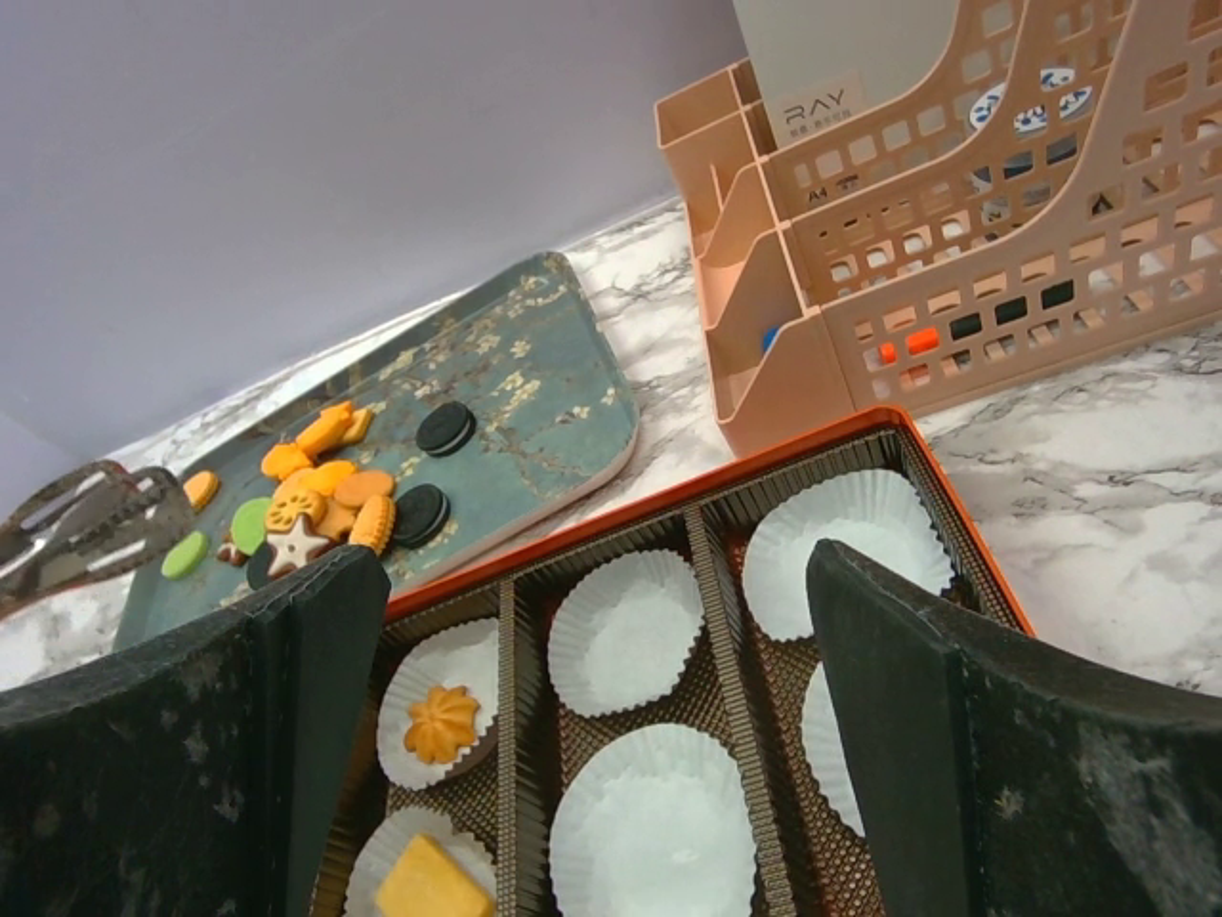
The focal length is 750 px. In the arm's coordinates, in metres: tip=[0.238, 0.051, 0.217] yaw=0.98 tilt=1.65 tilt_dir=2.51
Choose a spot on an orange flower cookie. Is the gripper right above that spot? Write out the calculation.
Orange flower cookie: pixel (443, 721)
Where the gripper would land: (838, 856)
Offset right in the image ~ -0.184 m
Offset up in the image ~ 0.089 m
Image right, in the arm's axes = (cos(yaw), sin(yaw)) = (cos(0.98), sin(0.98)) = (0.557, 0.830)
Image up, in the arm's axes = (-sin(yaw), cos(yaw)) = (-0.830, 0.557)
Move = offset right * image right + offset up * image up = -0.184 * (0.557, 0.830) + 0.089 * (-0.830, 0.557) = (-0.176, -0.103) m
Goal = tip + move = (0.238, 0.051) + (-0.176, -0.103) = (0.062, -0.052) m
Distance to move = sqrt((-0.176)**2 + (-0.103)**2) = 0.204 m
Lined up (within 0.02 m)? 0.204 >= 0.02, so no
